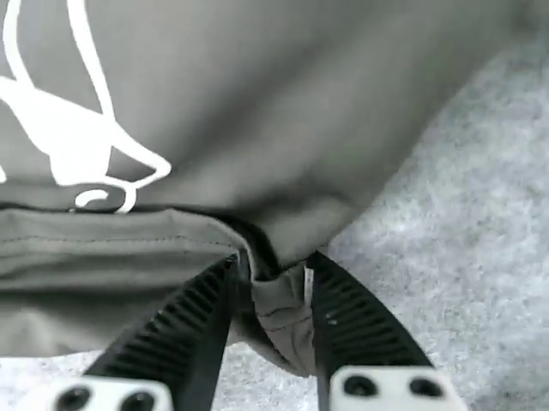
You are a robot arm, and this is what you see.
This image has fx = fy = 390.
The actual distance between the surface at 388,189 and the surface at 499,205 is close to 5 centimetres.
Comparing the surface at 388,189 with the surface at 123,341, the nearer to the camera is the surface at 123,341.
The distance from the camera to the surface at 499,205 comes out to 15 centimetres.
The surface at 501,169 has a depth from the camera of 15 centimetres.
